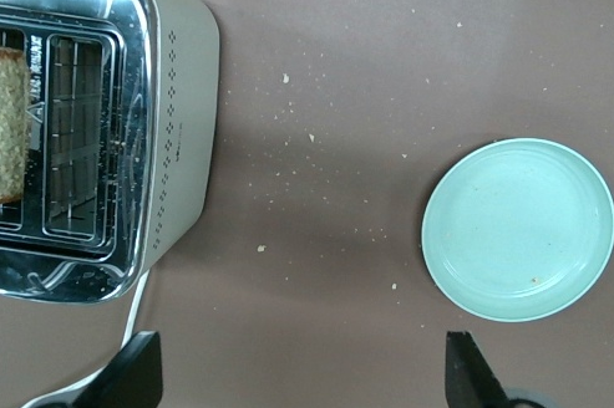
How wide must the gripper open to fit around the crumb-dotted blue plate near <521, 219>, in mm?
approximately 201 mm
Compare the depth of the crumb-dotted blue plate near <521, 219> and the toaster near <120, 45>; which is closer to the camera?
the toaster
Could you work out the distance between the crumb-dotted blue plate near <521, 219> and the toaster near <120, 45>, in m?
approximately 0.416 m
